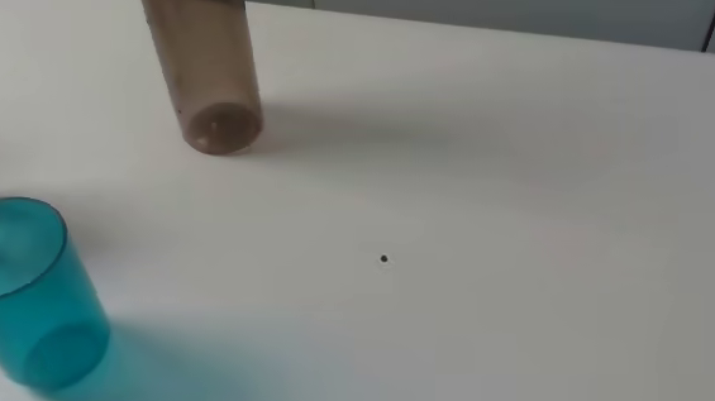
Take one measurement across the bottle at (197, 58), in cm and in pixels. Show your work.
Real size: about 6.0 cm
Edge pixels: (161, 65), (251, 50)
Size in pixels = sqrt((251 - 161)^2 + (65 - 50)^2) = 91 px
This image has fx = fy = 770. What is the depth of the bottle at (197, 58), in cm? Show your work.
Distance from the camera = focal length * real size / size in pixels = 770 * 6.0 / 91 = 50.8 cm
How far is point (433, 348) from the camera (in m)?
0.446
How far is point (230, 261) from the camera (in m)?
0.492
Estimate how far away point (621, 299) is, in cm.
46.8
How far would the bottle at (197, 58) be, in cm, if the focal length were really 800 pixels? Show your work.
Distance from the camera = focal length * real size / size in pixels = 800 * 6.0 / 91 = 52.7 cm
